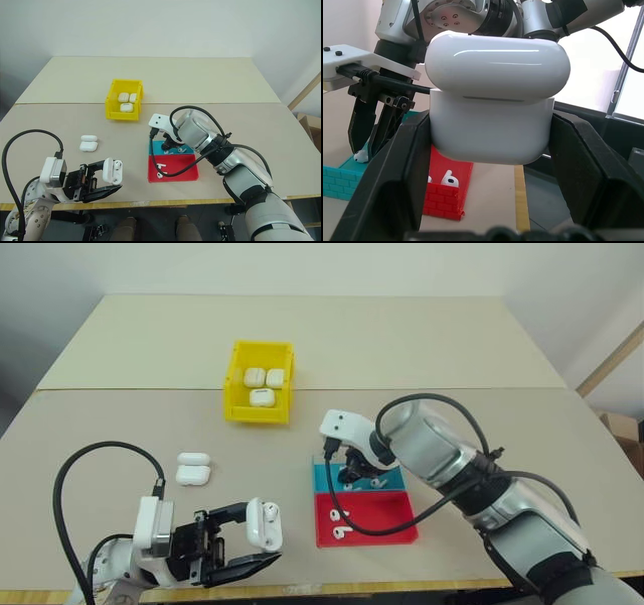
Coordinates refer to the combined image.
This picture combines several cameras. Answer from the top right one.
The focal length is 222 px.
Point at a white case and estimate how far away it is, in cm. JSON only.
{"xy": [492, 105], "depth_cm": 8.4}
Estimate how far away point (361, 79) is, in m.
0.167
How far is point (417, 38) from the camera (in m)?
0.246
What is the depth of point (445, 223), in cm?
19.7
